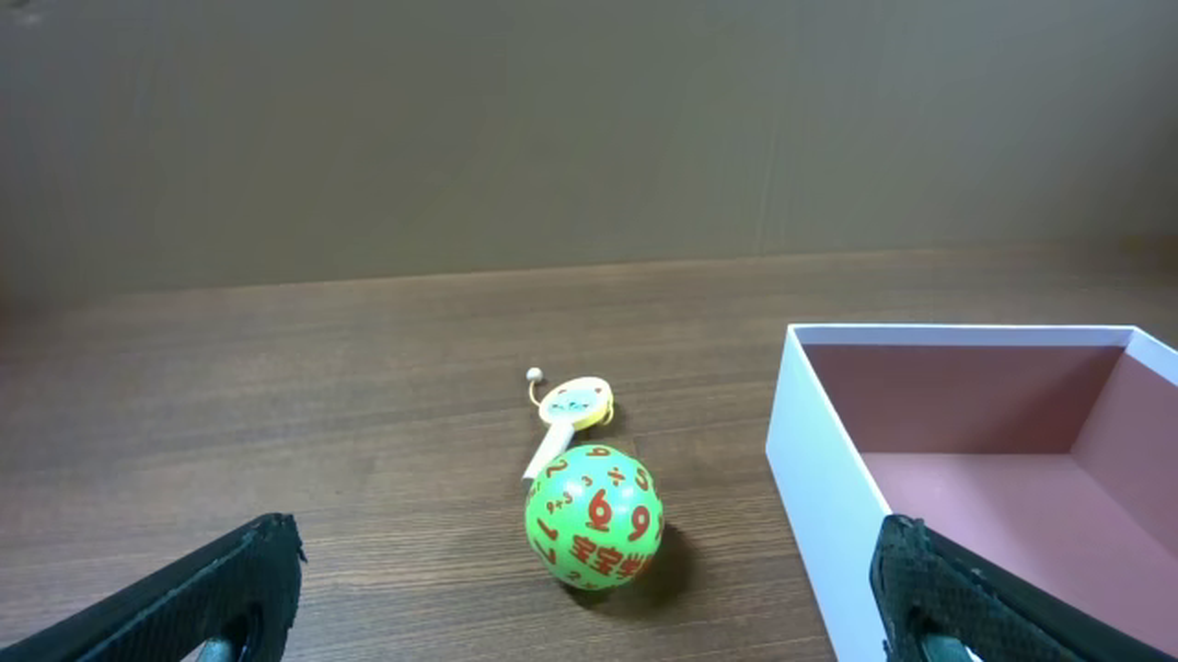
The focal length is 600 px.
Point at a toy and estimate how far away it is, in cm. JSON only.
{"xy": [595, 506], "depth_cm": 25.7}
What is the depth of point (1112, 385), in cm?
32.8
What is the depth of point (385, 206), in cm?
58.0
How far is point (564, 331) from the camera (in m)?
0.513
